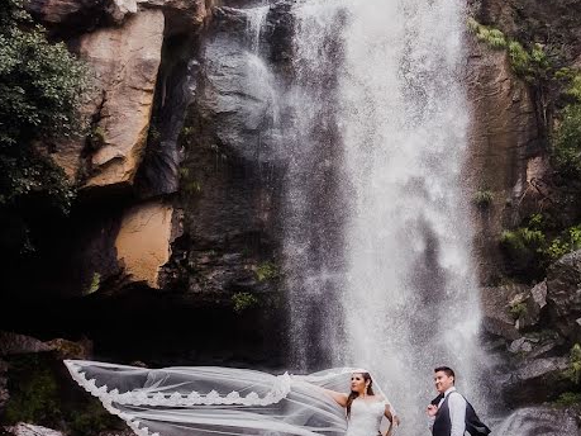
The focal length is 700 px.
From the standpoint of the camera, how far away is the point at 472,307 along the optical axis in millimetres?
15037

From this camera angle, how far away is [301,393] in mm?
7439

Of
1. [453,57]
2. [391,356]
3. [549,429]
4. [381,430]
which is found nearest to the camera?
[381,430]

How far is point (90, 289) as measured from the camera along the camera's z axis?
47.8ft

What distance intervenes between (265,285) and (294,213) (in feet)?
5.95

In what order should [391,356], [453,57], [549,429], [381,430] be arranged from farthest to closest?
[453,57], [391,356], [549,429], [381,430]

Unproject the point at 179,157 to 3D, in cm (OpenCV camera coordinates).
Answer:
(-239, -131, 1572)

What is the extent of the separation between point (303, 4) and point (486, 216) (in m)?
7.49

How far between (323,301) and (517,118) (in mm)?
6445

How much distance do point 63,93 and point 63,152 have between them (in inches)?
51.8

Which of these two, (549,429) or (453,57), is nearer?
(549,429)

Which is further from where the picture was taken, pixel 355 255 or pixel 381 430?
pixel 355 255

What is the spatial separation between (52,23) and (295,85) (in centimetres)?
543

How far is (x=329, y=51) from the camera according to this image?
17641 mm

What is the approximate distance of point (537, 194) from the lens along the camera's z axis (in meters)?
15.6

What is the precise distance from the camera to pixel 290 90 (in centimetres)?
1709

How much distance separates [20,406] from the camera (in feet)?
45.3

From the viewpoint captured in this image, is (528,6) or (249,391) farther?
(528,6)

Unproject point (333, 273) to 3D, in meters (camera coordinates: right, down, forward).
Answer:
(0.99, 1.24, 15.62)

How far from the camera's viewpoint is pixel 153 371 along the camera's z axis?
8123 mm

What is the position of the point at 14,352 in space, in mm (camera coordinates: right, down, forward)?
(-5322, 2643, 14469)

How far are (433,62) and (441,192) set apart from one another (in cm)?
346

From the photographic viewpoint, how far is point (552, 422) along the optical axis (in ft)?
38.9
